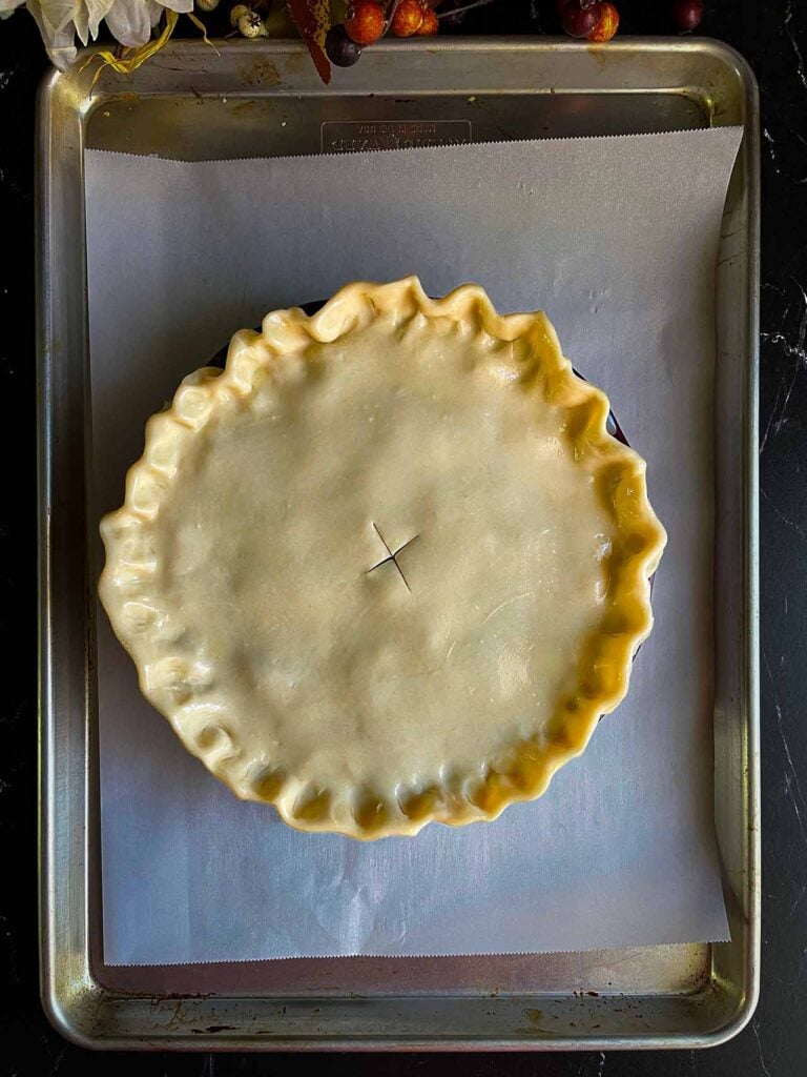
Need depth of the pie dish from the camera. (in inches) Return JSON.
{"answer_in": 24.5}
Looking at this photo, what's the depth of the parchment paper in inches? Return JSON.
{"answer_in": 26.7}
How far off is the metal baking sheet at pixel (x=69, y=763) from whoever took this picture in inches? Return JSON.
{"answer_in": 27.2}
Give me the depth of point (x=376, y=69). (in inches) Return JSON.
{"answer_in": 26.7}
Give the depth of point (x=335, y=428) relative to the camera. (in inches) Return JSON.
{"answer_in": 24.5}
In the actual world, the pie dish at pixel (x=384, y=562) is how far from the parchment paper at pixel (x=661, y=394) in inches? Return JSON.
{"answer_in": 6.2}
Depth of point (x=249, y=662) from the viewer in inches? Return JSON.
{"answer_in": 24.8}
